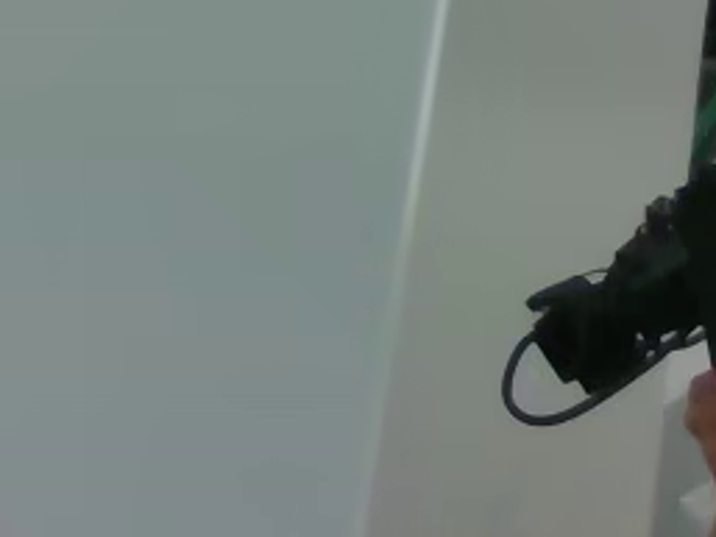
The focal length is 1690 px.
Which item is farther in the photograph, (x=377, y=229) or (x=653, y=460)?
(x=653, y=460)

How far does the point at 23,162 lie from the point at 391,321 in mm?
204

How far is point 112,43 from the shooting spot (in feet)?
2.883

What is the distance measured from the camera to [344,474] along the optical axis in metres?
0.835

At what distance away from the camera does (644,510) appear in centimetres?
180.5

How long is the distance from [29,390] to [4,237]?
80 millimetres

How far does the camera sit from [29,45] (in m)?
0.875

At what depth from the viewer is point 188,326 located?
84.5cm

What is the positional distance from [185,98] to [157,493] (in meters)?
0.203

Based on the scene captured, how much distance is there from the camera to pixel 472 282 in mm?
1854

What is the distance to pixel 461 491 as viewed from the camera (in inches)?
70.54

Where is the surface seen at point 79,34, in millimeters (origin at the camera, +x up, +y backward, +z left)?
(123, -879, 146)

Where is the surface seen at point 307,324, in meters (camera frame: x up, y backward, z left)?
(-0.028, -0.851, 0.025)

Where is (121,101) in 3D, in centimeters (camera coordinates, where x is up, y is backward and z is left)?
(8.6, -87.1, 12.2)

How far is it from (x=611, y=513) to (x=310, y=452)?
1.016 meters

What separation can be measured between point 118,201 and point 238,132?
72 mm

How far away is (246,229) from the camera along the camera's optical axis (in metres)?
0.860

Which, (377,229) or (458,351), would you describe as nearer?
(377,229)

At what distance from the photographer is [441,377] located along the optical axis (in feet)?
5.983

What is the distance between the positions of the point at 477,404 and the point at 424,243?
182mm
